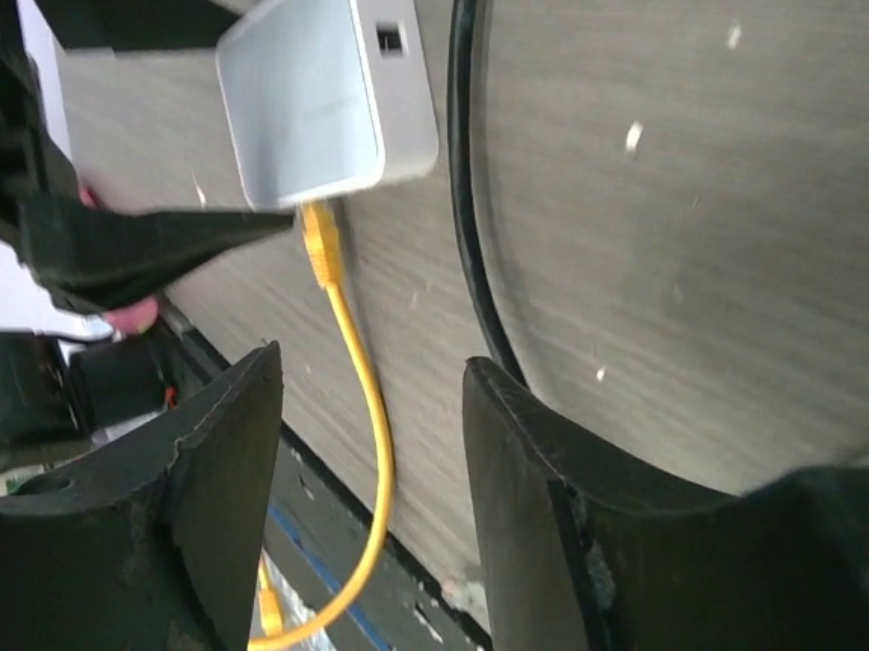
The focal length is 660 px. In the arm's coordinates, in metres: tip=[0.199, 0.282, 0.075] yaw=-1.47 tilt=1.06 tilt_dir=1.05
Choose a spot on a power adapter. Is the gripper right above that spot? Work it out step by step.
Power adapter: pixel (319, 58)
Where the gripper would land: (549, 309)
Offset right in the picture ≈ -0.076 m
Offset up in the picture ≈ 0.066 m
Picture right, in the arm's axes = (cos(yaw), sin(yaw)) = (cos(-1.47), sin(-1.47)) = (0.101, -0.995)
Picture up, in the arm's axes = (-sin(yaw), cos(yaw)) = (0.995, 0.101)
Move = offset right × picture right + offset up × picture up = -0.076 × (0.101, -0.995) + 0.066 × (0.995, 0.101) = (0.058, 0.082) m
Goal = tip + move = (0.199, 0.282) + (0.058, 0.082) = (0.257, 0.364) m
Distance to move = √(0.058² + 0.082²) = 0.100 m
Lined up (within 0.02 m)? 0.100 ≥ 0.02, so no
